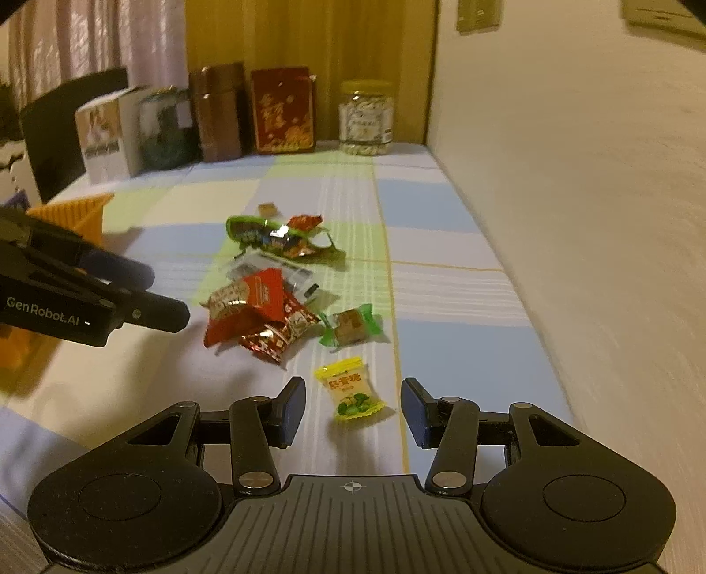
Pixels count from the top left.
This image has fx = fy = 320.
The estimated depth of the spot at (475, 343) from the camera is 23.5 cm.
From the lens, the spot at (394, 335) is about 24.1 cm away.
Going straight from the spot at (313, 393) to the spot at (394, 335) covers 7.6 cm.
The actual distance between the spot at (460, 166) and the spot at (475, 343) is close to 32.0 cm.
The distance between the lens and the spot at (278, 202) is 41.1 cm.
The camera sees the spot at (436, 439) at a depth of 9.4 cm.
